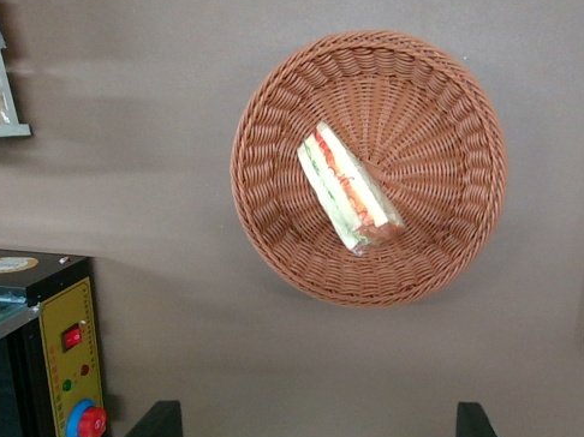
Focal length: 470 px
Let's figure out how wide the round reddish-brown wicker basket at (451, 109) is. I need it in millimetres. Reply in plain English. Roughly 292 mm.
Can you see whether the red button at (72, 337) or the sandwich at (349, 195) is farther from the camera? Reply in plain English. The red button is the more distant one.
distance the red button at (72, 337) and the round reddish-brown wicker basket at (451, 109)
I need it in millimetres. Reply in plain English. My estimate is 524 mm.
